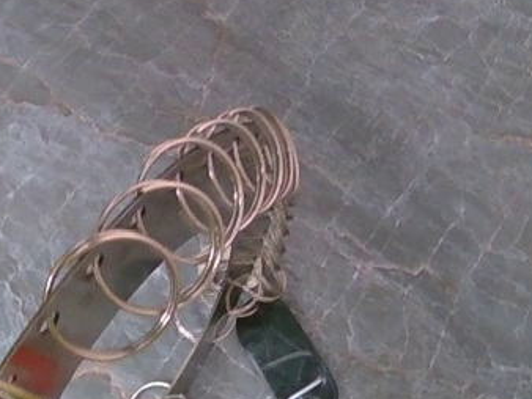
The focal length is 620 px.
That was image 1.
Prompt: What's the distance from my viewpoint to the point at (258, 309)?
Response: That's 8.8 inches.

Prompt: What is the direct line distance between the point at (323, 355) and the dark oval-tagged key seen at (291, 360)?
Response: They're about 0.5 inches apart.

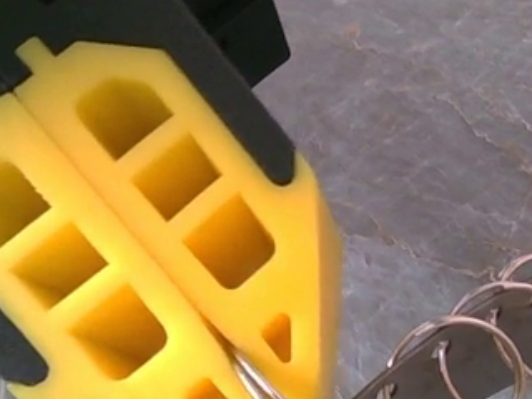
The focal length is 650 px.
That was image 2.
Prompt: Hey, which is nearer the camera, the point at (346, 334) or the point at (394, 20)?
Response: It's the point at (346, 334).

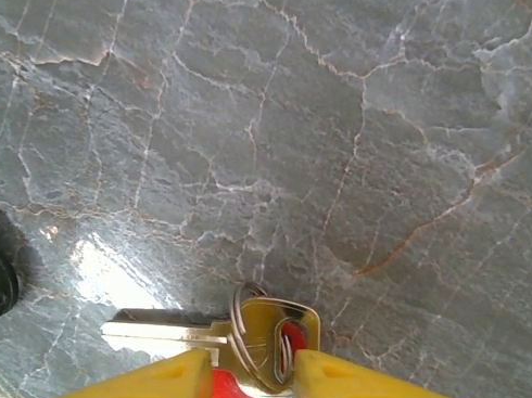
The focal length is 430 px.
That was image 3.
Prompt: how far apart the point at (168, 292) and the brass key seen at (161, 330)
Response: Looks like 0.4 inches.

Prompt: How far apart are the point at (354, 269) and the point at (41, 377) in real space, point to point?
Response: Somewhere around 3.5 inches.

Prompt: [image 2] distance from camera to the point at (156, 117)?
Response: It's roughly 3.9 inches from the lens.

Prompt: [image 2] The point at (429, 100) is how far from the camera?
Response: About 15.6 inches.

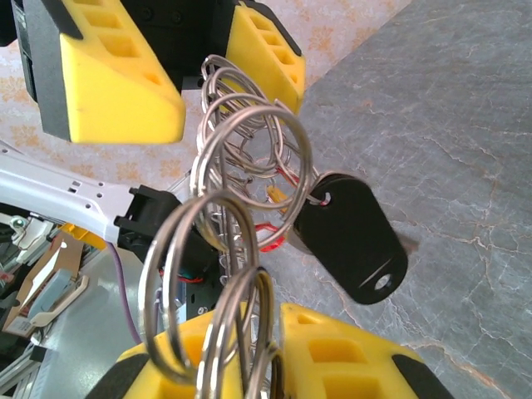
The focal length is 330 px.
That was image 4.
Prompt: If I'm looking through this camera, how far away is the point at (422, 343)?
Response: The camera is 10.1 inches from the point at (422, 343).

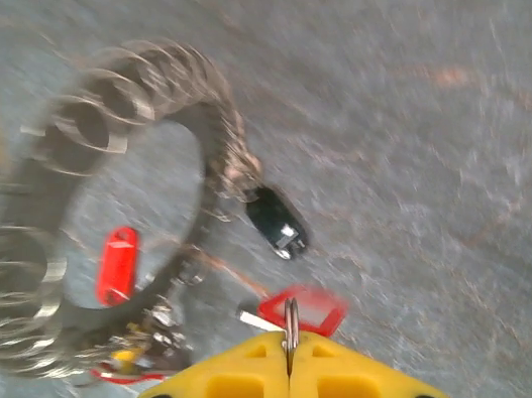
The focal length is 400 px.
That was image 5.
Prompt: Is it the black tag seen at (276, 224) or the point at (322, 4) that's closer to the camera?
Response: The black tag seen at (276, 224) is nearer.

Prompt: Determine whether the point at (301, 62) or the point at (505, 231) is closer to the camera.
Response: That's the point at (505, 231).

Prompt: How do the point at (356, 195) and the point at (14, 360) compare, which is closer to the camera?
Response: The point at (14, 360) is closer to the camera.

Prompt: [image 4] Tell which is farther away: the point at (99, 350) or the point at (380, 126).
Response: The point at (99, 350) is deeper.

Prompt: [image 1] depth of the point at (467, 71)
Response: Maybe 10.2 inches.

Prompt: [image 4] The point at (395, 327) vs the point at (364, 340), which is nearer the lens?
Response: The point at (364, 340) is the nearer one.

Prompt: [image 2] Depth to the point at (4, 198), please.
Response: I'd say 3.8 inches.

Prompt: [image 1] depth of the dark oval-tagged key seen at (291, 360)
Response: Roughly 8.5 inches from the viewpoint.

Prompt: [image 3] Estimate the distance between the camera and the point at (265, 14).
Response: The camera is 3.6 inches from the point at (265, 14).

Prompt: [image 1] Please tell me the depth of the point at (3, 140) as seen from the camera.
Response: That's 10.4 inches.

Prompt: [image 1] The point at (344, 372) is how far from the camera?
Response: That's 8.6 inches.

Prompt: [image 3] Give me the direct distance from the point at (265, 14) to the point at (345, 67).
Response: Close to 0.8 inches.

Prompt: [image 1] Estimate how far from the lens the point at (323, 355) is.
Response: It's roughly 8.7 inches from the lens.

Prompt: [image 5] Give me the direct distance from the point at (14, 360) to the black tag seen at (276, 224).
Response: About 5.3 inches apart.

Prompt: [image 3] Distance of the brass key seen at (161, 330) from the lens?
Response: Estimated at 4.0 inches.

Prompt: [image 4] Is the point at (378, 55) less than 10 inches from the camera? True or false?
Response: False

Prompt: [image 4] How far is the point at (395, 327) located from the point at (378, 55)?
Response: Approximately 17.5 inches.

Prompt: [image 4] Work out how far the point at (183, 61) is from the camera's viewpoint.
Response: It's 7.0 inches away.

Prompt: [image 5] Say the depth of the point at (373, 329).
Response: The depth is 7.9 inches.

